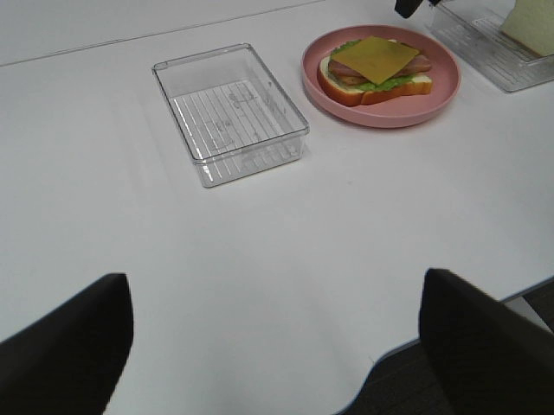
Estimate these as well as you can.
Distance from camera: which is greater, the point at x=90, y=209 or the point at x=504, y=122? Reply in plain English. The point at x=504, y=122 is the farther one.
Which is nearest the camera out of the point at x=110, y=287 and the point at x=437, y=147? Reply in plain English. the point at x=110, y=287
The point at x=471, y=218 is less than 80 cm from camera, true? Yes
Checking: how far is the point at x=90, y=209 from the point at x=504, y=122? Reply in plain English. That's roughly 50.3 cm.
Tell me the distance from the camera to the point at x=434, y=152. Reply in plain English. Roughly 50.9 cm from the viewpoint.
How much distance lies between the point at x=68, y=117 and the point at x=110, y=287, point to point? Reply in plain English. They're about 50.8 cm apart.
